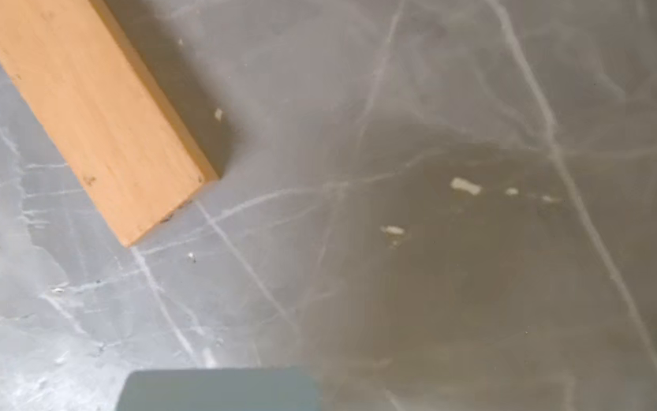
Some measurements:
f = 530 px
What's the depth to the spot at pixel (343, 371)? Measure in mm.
132 mm
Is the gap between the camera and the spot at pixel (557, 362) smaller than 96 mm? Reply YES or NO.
NO
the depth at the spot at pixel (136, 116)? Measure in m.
0.115 m
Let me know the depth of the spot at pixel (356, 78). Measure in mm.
130 mm
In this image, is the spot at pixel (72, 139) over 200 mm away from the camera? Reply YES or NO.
NO
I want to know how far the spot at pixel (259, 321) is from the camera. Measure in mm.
132 mm
